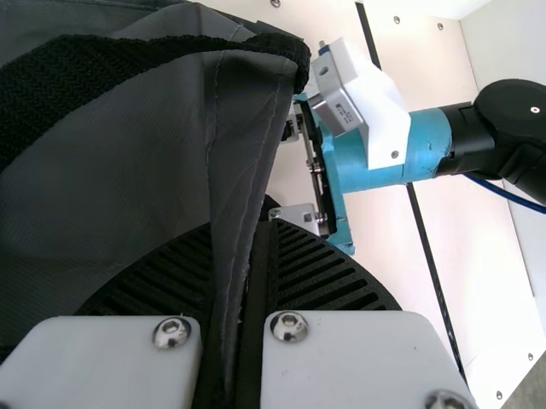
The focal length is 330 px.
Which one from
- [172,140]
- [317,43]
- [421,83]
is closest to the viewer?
[172,140]

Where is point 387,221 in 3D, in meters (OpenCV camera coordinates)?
(0.163, 0.032, 0.471)

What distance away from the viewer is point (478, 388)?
525 millimetres

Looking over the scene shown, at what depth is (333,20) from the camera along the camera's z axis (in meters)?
0.474

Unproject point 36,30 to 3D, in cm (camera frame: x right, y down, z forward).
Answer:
(-18.2, -13.0, 25.3)

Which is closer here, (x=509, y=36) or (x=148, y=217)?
(x=148, y=217)

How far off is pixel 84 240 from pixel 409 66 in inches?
21.64

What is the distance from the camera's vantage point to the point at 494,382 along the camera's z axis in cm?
55.1

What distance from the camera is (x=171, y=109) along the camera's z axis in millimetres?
271

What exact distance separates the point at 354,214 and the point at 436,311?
0.213m

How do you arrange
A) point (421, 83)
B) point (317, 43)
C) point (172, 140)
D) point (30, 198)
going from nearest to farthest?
point (30, 198)
point (172, 140)
point (317, 43)
point (421, 83)

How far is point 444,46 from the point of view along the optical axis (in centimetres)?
62.6

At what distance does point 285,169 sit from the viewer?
1.285ft

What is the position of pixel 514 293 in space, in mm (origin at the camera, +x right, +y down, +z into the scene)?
(463, 181, 630)

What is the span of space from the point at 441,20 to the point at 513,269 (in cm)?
50.3

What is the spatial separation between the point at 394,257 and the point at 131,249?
1.174ft

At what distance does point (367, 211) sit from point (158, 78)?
310mm

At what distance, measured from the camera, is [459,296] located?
535 mm

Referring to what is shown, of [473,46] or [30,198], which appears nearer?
[30,198]

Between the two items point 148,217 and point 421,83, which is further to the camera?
point 421,83

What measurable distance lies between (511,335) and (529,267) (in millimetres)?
155

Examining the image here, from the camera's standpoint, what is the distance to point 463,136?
0.239m

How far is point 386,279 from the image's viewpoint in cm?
45.4
